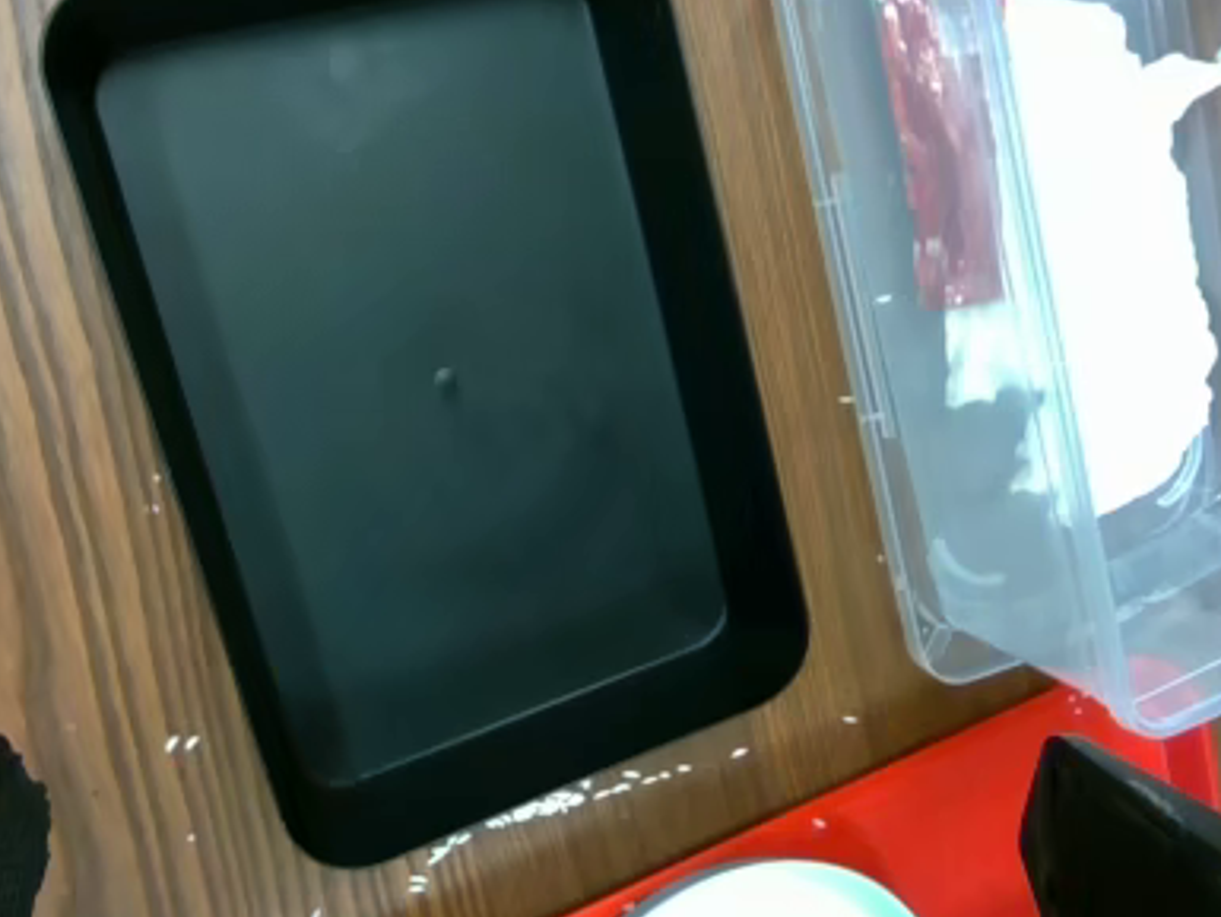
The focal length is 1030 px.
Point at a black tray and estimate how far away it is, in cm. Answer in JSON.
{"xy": [375, 112], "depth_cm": 34.1}
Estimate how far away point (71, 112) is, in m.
0.30
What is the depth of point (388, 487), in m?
0.35
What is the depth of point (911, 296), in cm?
40.0
